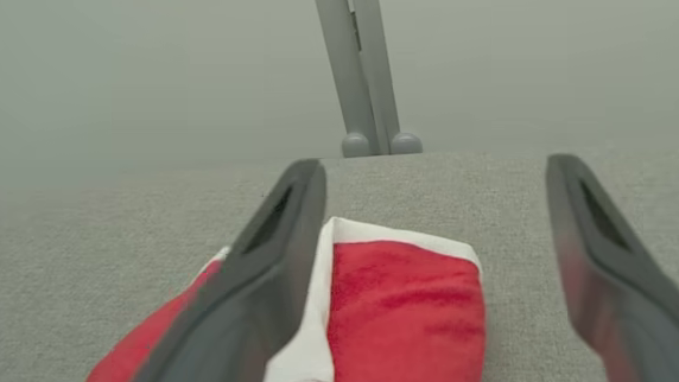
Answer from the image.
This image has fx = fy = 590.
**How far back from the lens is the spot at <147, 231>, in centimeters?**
41.1

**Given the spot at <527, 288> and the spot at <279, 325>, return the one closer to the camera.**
spot at <279, 325>

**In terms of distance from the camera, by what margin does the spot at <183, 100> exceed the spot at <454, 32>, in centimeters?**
14.8

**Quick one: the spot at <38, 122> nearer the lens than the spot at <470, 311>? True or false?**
false

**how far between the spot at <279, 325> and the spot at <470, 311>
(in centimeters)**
16.0

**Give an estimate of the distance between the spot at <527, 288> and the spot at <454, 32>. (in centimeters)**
44.5

